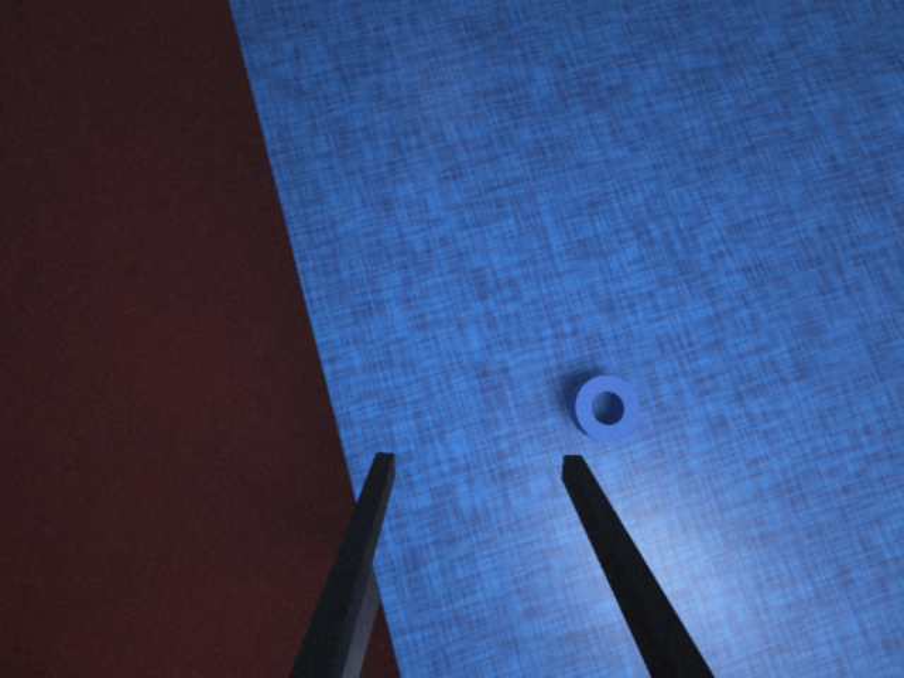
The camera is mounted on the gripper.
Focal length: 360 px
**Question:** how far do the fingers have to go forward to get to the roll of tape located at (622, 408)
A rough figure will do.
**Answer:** The fingertips would draw even with the roll of tape located at (622, 408) after a forward move of 19 centimetres.

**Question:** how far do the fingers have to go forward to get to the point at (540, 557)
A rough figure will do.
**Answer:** The fingertips would draw even with the point at (540, 557) after a forward move of 15 centimetres.

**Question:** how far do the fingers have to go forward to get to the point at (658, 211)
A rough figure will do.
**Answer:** The fingertips would draw even with the point at (658, 211) after a forward move of 28 centimetres.

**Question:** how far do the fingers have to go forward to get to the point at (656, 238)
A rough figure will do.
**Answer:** The fingertips would draw even with the point at (656, 238) after a forward move of 27 centimetres.

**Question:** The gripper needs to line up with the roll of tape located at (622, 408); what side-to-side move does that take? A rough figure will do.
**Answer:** Relative to the jaws, the side-to-side position of the roll of tape located at (622, 408) is 15 centimetres to the right.

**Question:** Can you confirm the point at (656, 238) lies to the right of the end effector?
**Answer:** yep

